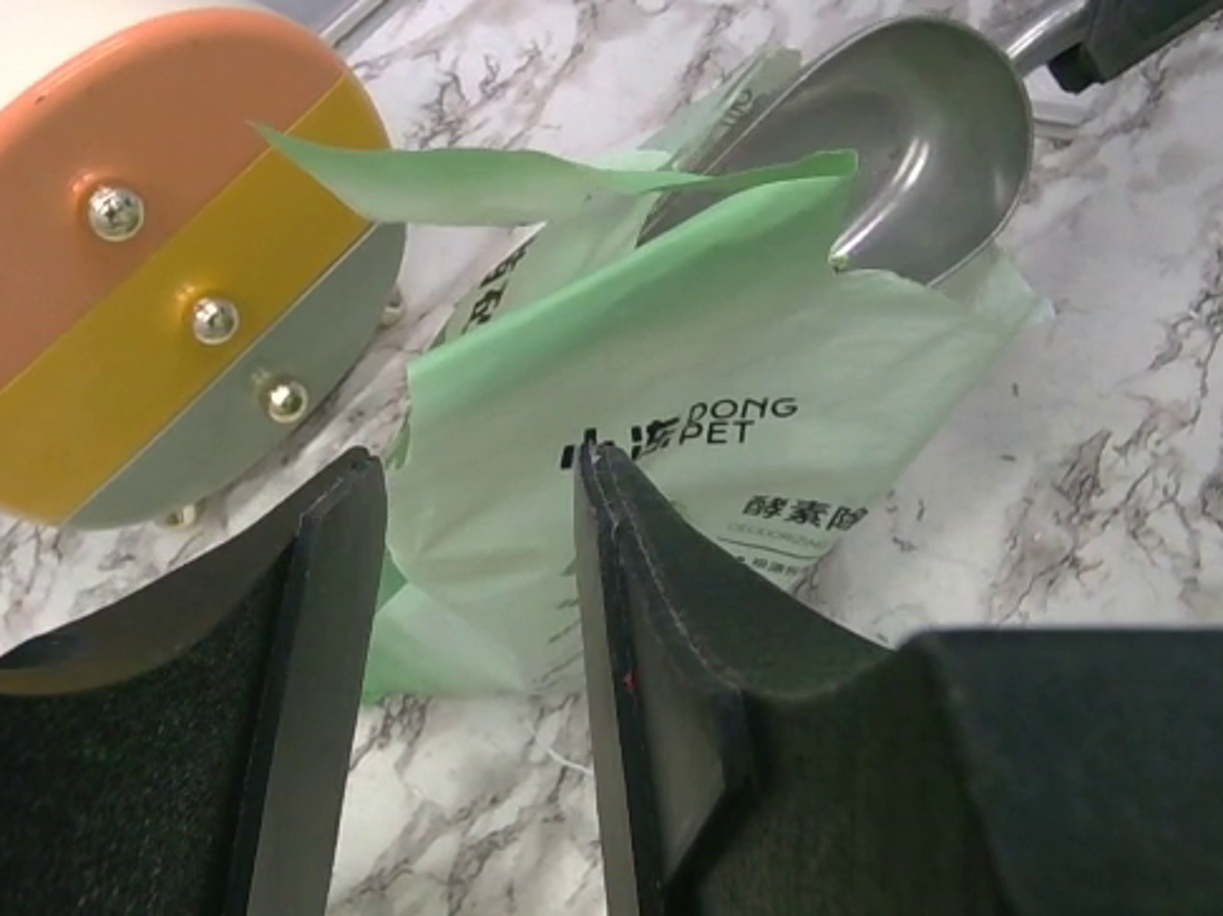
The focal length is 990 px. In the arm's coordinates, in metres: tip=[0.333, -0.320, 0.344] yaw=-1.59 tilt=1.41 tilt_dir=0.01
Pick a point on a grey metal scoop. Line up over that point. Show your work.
Grey metal scoop: pixel (922, 94)
Going straight down, the gripper lands at: (639, 765)
Error right in the picture ≈ 0.112 m
Error up in the picture ≈ 0.153 m
Picture right, in the arm's axes = (cos(yaw), sin(yaw)) = (cos(-1.59), sin(-1.59)) = (-0.019, -1.000)
Picture up, in the arm's axes = (-sin(yaw), cos(yaw)) = (1.000, -0.019)
Move = error right × picture right + error up × picture up = 0.112 × (-0.019, -1.000) + 0.153 × (1.000, -0.019) = (0.151, -0.115) m
New position = tip + move = (0.333, -0.320) + (0.151, -0.115) = (0.484, -0.435) m
Length of the move = √(0.151² + (-0.115)²) = 0.190 m
Lined up before moving (within 0.02 m)? 0.190 ≥ 0.02, so no
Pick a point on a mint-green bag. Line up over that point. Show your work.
Mint-green bag: pixel (771, 383)
Going straight down, the gripper lands at: (639, 765)
Error right in the picture ≈ 0.056 m
Error up in the picture ≈ 0.062 m
Picture right, in the arm's axes = (cos(yaw), sin(yaw)) = (cos(-1.59), sin(-1.59)) = (-0.019, -1.000)
Picture up, in the arm's axes = (-sin(yaw), cos(yaw)) = (1.000, -0.019)
Move = error right × picture right + error up × picture up = 0.056 × (-0.019, -1.000) + 0.062 × (1.000, -0.019) = (0.061, -0.057) m
New position = tip + move = (0.333, -0.320) + (0.061, -0.057) = (0.394, -0.377) m
Length of the move = √(0.061² + (-0.057)²) = 0.083 m
Lined up before moving (within 0.02 m)? 0.083 ≥ 0.02, so no
